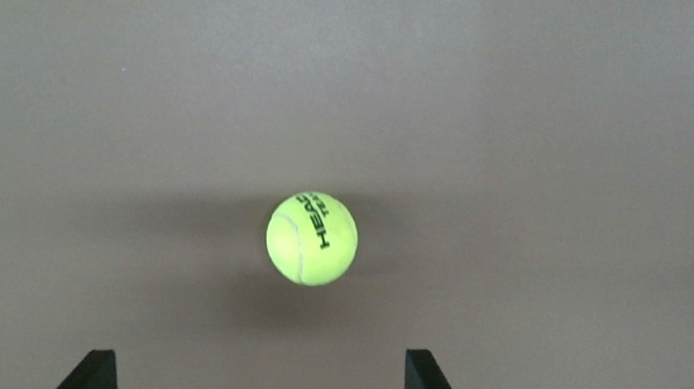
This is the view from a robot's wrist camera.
Query: Which way, up or down in its own camera frame, should the end effector shift to point directly at the tennis ball?
[A] down [B] up
Result: [B] up
Query: In which direction and by how much should the end effector translate sideways to align with the tennis ball?
[A] left by 0.8 inches [B] right by 0.8 inches
Result: [B] right by 0.8 inches
Query: Compute the distance along the gripper's forward axis from the finger tips to the tennis ball.
[A] 12.1 inches [B] 6.5 inches [C] 3.5 inches
Result: [B] 6.5 inches
